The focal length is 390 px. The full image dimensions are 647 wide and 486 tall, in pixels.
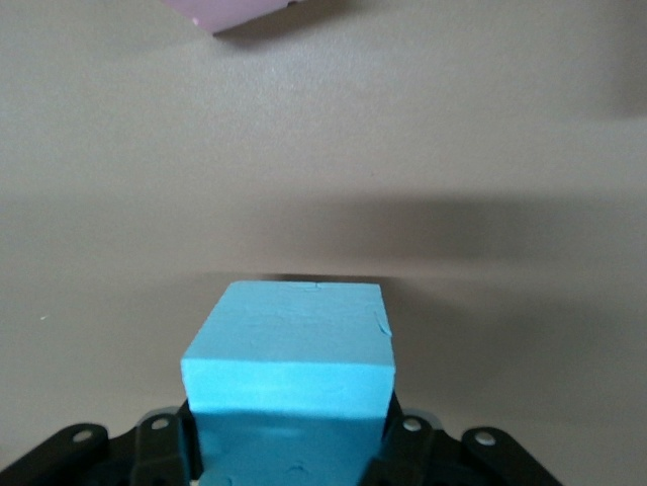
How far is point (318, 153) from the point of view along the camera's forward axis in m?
0.186

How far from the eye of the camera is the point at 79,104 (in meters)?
0.196

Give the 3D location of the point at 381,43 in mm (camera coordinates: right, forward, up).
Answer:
(24, 171, 89)

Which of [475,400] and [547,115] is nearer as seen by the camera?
[547,115]

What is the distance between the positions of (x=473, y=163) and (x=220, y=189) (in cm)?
12.2

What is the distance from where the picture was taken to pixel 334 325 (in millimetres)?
129

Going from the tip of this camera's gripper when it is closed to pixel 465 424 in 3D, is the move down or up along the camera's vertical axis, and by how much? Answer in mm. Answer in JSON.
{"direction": "down", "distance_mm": 37}

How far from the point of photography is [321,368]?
109mm

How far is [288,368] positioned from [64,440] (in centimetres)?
6.2

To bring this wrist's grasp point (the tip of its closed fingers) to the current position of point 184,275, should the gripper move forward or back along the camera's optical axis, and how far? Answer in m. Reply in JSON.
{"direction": "forward", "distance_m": 0.046}

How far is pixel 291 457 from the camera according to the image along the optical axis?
0.396 feet

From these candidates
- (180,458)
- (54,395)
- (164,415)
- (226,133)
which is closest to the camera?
(180,458)

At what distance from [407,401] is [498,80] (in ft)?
0.537

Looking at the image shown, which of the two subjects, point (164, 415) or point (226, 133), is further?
point (226, 133)

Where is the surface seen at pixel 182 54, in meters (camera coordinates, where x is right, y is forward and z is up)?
(-0.068, 0.183, 0.090)

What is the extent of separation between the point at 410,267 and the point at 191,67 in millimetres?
142

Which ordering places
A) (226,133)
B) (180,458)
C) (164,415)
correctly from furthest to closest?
1. (226,133)
2. (164,415)
3. (180,458)

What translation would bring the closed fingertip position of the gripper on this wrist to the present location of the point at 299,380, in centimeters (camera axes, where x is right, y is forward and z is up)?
(0.3, -5.4, 2.2)

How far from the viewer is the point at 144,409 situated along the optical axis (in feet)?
0.769

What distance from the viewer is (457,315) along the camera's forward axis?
195 mm

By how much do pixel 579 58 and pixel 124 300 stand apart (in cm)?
25.1

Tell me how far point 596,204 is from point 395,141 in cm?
9.5

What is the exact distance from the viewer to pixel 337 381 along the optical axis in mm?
110

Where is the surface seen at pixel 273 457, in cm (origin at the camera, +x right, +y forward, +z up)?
(-1.6, 12.1, -6.6)

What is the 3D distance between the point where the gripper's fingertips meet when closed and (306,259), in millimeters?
63

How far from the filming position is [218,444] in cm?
12.1
